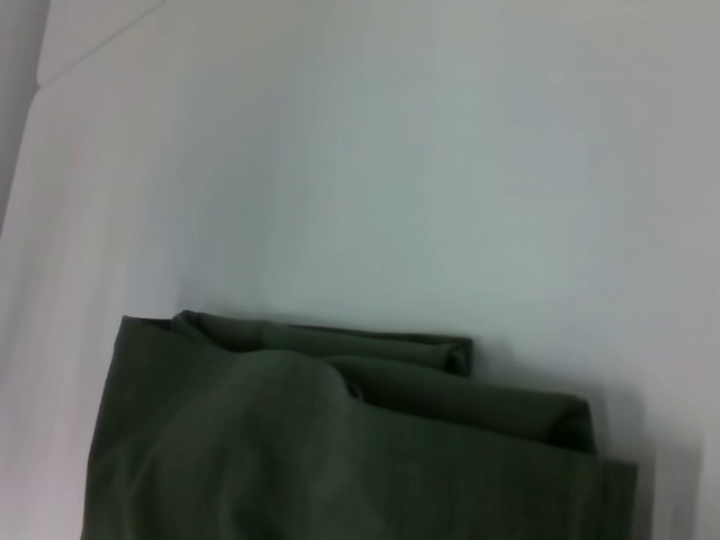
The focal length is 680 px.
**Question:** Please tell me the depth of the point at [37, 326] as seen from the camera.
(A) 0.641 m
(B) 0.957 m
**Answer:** A

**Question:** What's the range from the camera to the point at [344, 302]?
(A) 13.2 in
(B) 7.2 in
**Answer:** A

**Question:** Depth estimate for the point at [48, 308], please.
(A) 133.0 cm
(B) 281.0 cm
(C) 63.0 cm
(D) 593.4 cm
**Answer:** C

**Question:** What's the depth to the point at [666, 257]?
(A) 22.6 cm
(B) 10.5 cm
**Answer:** A

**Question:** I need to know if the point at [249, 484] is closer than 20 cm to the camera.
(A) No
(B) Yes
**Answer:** A

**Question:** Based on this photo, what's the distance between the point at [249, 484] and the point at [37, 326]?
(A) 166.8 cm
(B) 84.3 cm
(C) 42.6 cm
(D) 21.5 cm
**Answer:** C

